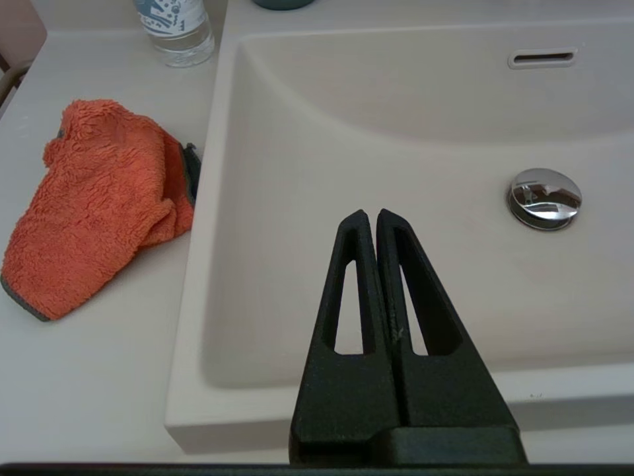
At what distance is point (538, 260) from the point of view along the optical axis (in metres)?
0.375

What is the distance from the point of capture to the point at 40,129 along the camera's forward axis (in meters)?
0.434

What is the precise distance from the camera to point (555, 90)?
0.437 meters

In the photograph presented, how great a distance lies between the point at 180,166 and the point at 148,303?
11.8 centimetres

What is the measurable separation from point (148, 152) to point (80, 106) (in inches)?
2.12

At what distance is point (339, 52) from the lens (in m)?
0.412

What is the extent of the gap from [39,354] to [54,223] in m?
0.090

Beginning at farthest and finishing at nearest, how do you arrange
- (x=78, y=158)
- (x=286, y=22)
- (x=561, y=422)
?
(x=286, y=22), (x=78, y=158), (x=561, y=422)

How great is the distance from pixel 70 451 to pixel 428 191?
1.174ft

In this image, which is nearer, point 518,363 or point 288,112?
point 518,363

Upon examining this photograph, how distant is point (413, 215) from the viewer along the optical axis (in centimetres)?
41.0

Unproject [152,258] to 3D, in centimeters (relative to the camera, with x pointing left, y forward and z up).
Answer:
(12.5, 33.5, -1.6)

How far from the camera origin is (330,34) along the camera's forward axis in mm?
402

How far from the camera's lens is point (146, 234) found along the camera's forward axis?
31.6 centimetres

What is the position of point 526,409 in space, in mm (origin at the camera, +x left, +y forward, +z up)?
(-103, 206, -85)

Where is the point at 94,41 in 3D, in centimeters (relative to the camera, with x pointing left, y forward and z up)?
(25.6, 50.8, 22.5)

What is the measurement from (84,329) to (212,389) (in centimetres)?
14.1

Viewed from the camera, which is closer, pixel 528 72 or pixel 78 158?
pixel 78 158

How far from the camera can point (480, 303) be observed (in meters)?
0.349

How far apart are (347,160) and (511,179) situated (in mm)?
172

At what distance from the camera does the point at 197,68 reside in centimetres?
46.8

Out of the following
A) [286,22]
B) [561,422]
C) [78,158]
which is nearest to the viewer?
[561,422]
